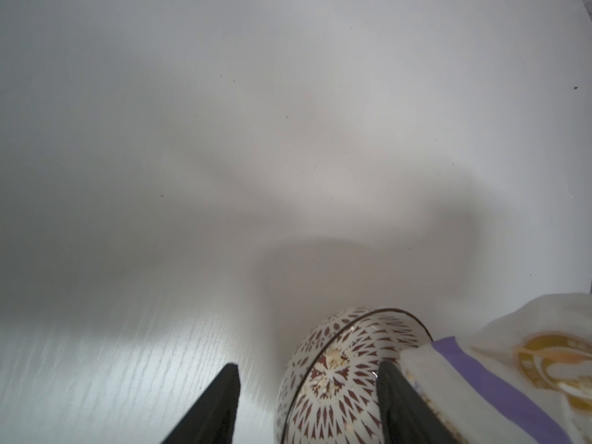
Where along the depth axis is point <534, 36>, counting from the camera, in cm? 30.3 cm, roughly.
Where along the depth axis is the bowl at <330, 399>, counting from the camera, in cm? 15.6 cm, roughly.
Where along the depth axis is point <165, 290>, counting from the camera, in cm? 14.1 cm, roughly.
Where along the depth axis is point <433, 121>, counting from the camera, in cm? 22.4 cm, roughly.
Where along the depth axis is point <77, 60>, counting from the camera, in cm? 12.3 cm, roughly.
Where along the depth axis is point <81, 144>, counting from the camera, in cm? 12.4 cm, roughly.
